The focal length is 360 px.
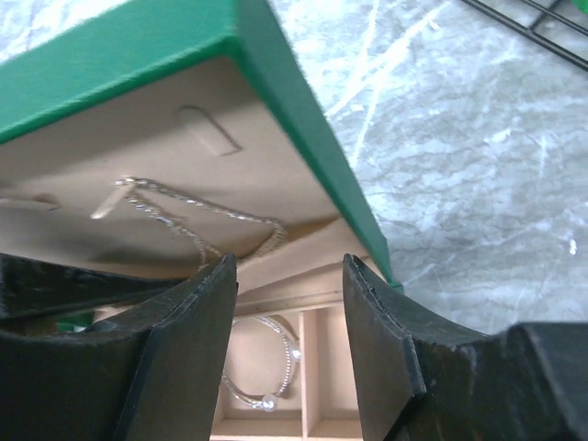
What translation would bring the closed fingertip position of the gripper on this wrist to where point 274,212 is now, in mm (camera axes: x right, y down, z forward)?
(-7, -21, 14)

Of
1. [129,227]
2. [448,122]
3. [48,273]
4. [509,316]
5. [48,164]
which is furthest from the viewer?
[448,122]

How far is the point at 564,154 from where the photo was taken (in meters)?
0.23

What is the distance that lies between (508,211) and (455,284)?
0.196 feet

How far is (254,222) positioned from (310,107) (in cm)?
7.5

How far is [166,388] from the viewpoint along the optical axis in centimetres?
7.5

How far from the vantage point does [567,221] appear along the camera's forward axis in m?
0.23

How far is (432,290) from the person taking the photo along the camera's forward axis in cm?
24.8

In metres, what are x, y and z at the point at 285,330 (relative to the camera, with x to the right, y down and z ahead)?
(-0.012, 0.085, 0.275)

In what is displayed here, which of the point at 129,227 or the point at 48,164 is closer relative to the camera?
the point at 48,164

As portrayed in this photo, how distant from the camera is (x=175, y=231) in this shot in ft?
0.57

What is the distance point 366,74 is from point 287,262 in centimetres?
17.5

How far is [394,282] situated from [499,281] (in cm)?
6.7

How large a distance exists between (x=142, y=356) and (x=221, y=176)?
0.262 ft

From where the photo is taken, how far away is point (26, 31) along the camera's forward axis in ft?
1.50

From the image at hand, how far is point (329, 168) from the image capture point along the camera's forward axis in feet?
0.39

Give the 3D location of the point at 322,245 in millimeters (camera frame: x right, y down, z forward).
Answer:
(11, 14, 190)

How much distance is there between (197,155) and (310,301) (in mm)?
130

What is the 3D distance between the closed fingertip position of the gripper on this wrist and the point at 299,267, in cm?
6.0

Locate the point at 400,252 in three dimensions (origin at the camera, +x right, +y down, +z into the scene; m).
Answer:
(0.071, 0.024, 0.259)

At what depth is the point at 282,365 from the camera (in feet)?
0.89

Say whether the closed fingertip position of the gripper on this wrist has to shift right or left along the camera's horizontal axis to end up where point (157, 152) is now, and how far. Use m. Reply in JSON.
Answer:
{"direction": "left", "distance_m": 0.041}

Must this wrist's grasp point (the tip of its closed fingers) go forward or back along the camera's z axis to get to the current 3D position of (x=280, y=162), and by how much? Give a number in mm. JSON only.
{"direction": "back", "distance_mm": 22}

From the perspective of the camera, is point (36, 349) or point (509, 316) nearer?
point (36, 349)

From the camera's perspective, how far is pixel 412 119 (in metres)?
0.27

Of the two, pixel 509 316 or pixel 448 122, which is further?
pixel 448 122

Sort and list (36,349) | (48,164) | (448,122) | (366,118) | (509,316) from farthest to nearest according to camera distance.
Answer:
(366,118), (448,122), (509,316), (48,164), (36,349)
